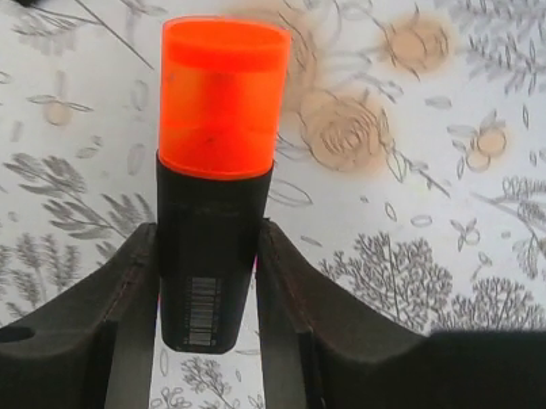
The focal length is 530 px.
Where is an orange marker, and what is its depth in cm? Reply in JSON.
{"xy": [224, 65], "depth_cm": 10.5}
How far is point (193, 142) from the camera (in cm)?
11.6
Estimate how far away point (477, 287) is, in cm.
20.6
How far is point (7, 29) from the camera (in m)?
0.196
